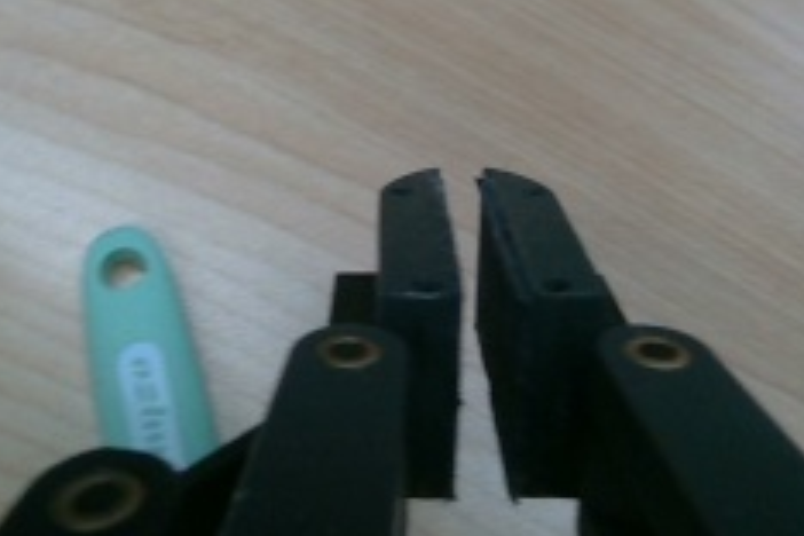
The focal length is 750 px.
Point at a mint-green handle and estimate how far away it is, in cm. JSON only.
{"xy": [149, 379], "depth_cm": 12.2}
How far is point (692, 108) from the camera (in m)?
0.166
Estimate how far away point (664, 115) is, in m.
0.164
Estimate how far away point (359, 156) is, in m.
0.150
